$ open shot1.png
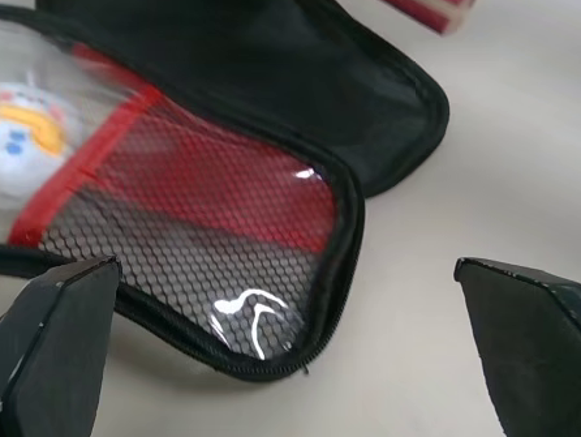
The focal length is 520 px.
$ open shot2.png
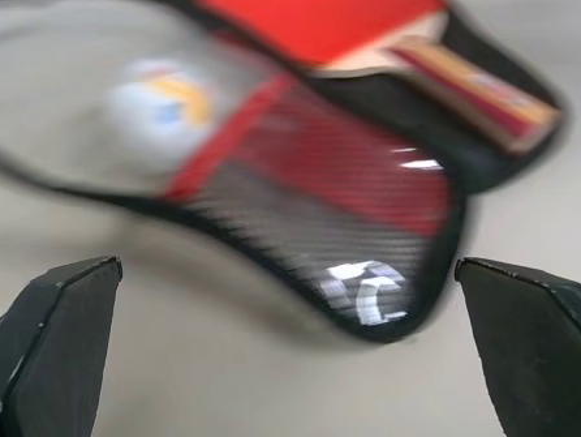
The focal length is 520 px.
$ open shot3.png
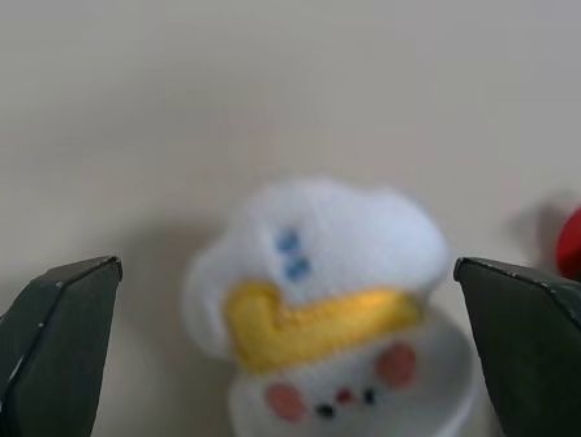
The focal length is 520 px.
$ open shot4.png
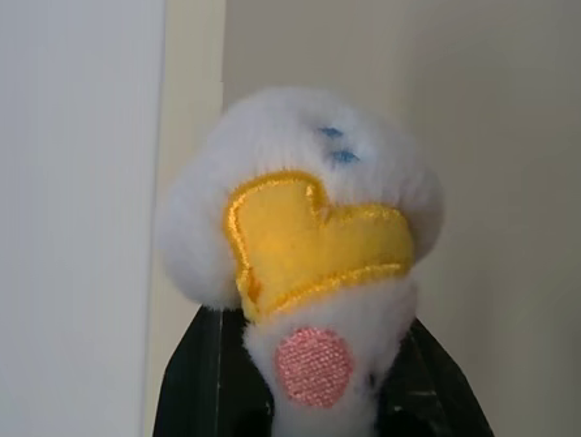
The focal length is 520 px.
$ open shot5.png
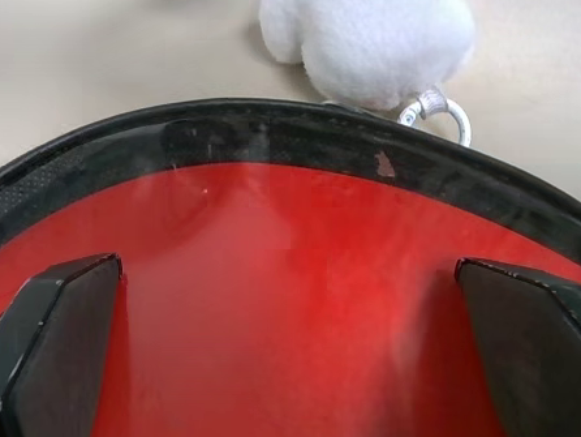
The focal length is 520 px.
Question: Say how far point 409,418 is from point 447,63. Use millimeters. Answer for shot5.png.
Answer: Roughly 96 millimetres.

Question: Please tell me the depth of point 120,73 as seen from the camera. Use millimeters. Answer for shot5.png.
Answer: Roughly 154 millimetres.

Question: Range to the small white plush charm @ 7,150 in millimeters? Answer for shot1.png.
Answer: Roughly 183 millimetres.

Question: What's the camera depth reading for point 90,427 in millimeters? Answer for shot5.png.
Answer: Roughly 84 millimetres.

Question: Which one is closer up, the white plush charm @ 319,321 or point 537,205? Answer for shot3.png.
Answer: The white plush charm @ 319,321.

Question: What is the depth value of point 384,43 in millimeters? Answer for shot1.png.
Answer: Roughly 316 millimetres.

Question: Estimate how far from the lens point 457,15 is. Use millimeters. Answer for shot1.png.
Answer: Roughly 240 millimetres.

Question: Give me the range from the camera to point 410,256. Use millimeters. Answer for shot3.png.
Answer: Roughly 107 millimetres.

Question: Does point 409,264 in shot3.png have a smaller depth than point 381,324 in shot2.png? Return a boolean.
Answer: True

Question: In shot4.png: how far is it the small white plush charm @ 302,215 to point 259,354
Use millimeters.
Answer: Roughly 18 millimetres.

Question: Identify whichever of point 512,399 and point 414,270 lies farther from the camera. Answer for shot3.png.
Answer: Point 414,270.

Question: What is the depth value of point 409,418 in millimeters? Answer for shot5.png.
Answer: Roughly 95 millimetres.

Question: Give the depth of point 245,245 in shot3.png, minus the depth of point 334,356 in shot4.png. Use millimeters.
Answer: 47 millimetres.

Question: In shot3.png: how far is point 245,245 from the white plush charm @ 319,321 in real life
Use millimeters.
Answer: Roughly 22 millimetres.

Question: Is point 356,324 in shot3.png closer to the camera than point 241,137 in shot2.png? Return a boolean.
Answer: True

